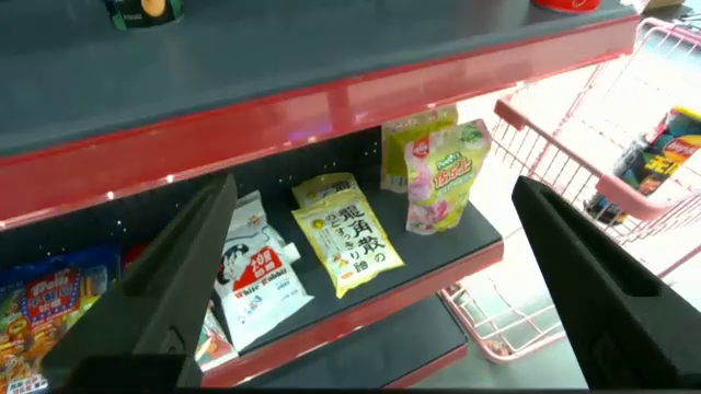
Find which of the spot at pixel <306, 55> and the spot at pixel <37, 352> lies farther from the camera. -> spot at pixel <37, 352>
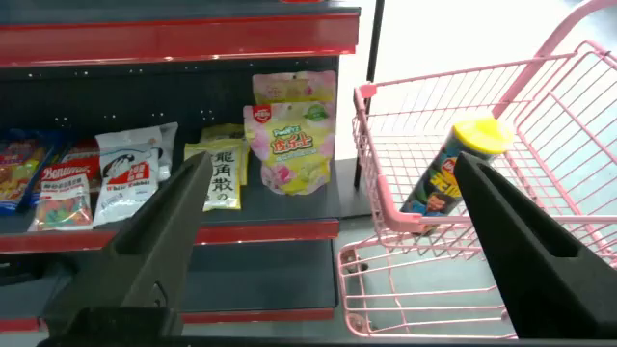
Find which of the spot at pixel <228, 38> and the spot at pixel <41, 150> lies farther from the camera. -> spot at pixel <41, 150>
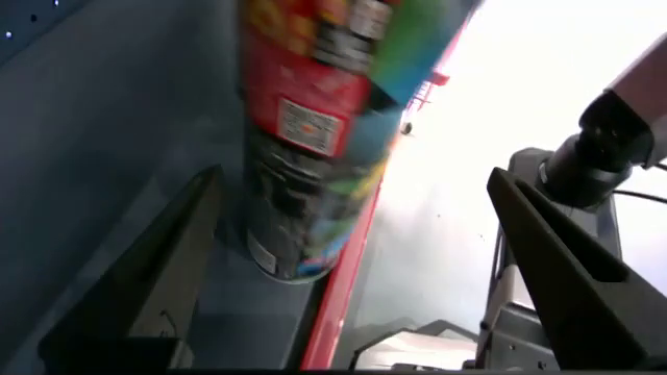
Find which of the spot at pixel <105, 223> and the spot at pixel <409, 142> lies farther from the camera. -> spot at pixel <409, 142>
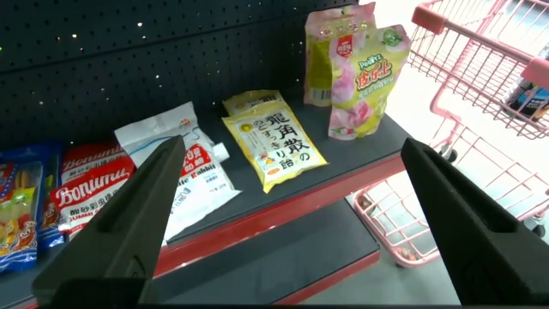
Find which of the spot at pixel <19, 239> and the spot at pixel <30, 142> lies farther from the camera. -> spot at pixel <30, 142>
